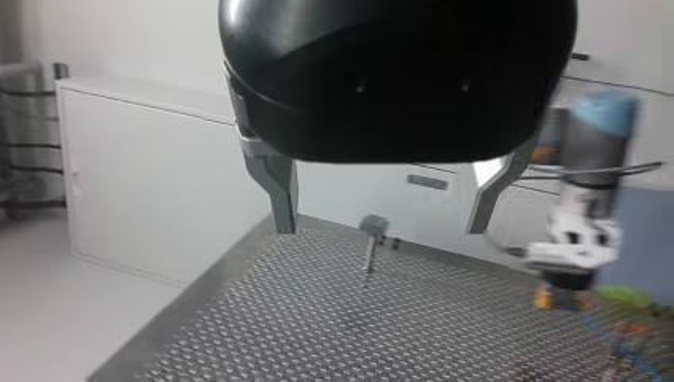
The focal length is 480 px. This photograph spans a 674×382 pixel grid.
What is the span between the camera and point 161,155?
1687 mm

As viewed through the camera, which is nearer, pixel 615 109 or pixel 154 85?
pixel 615 109

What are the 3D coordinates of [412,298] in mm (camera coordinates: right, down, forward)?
(122, 161, 840)

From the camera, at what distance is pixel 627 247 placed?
112.6 centimetres

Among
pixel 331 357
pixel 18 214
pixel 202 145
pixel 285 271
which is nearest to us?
pixel 331 357

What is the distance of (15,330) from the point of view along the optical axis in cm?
158.7

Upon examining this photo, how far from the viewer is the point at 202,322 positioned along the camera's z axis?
0.70 metres

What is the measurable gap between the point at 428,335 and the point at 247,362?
0.28 meters

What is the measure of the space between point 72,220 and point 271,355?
5.245 feet

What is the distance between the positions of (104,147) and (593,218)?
164.7 centimetres

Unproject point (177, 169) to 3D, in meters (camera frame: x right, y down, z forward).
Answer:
(-0.577, -0.128, 1.690)

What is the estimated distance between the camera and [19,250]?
1988 mm

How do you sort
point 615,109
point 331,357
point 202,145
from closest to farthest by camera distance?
point 615,109
point 331,357
point 202,145

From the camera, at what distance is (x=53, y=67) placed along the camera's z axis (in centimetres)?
197.1

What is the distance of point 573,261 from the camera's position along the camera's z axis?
598 millimetres

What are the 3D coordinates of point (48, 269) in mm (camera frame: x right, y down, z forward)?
(-1150, 249, 1897)

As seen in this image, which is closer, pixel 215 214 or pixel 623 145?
pixel 623 145

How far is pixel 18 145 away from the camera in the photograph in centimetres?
209.8

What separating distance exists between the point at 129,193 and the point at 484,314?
4.684 ft

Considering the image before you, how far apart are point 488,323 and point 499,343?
45 mm

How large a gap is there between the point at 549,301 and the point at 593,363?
13.1 cm

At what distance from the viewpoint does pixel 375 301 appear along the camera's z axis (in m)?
0.81

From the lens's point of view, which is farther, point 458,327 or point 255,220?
point 255,220
